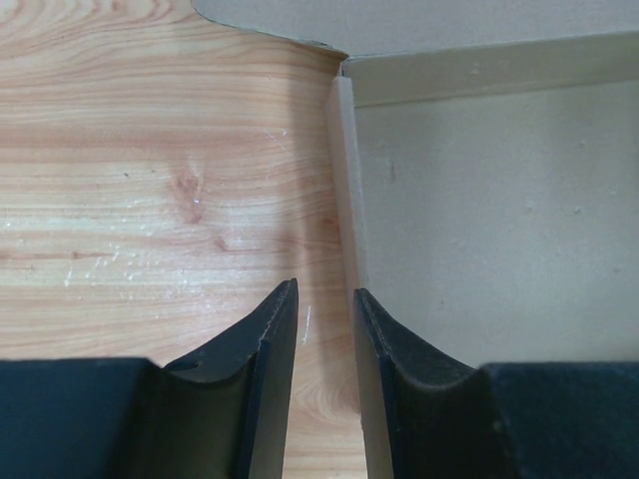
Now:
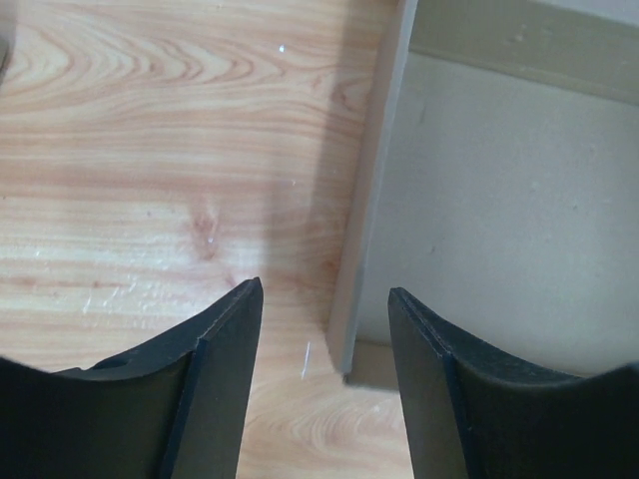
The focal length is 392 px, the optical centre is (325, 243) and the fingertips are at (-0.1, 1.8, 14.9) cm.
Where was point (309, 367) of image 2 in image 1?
[310, 332]
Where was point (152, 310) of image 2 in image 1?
[139, 280]
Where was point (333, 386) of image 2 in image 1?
[337, 351]
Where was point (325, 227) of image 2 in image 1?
[319, 181]
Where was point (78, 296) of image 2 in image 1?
[57, 269]
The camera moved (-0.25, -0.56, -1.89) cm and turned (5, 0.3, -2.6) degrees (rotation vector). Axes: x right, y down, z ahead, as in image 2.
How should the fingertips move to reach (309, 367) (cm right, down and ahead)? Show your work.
In image 1: (310, 332)
Lens distortion: small
Without the rotation = (310, 332) rotated by (-5, -0.3, 2.6) degrees = (303, 368)
Parallax in x = 303 − 309 = -6 px, too small to triangulate
Depth ≈ 23.8 cm
Right of the camera = (x − centre x) × depth / focal length = (309 − 325) × 23.8 / 392 = -1.0 cm
Down from the camera = (y − centre y) × depth / focal length = (367 − 243) × 23.8 / 392 = 7.5 cm
From the fingertips = (right, down, depth) − fingertips = (-1.0, 7.5, 23.8) − (-0.1, 1.8, 14.9) = (-0.9, 5.7, 8.9) cm
Would the fingertips close on that exact spot? no
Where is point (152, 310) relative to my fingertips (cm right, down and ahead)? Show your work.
In image 1: (139, 280)
Lens distortion: small
Without the rotation = (139, 280) rotated by (-5, -0.3, 2.6) degrees = (132, 306)
Parallax in x = 132 − 152 = -20 px
Pixels from centre = 132 − 325 = -193 px
Depth = (focal length × move right − pixels from centre × move ahead) / parallax = (392 × (-0.25) − (-193) × (-1.89)) / (-20) = (-98 − 364.77) / (-20) = -462.77 / (-20) = 23.1 cm
Right of the camera = (x − centre x) × depth / focal length = (152 − 325) × 23.1 / 392 = -10.2 cm
Down from the camera = (y − centre y) × depth / focal length = (310 − 243) × 23.1 / 392 = 3.9 cm
From the fingertips = (right, down, depth) − fingertips = (-10.2, 3.9, 23.1) − (-0.1, 1.8, 14.9) = (-10.1, 2.1, 8.2) cm
Would the fingertips close on that exact spot? no
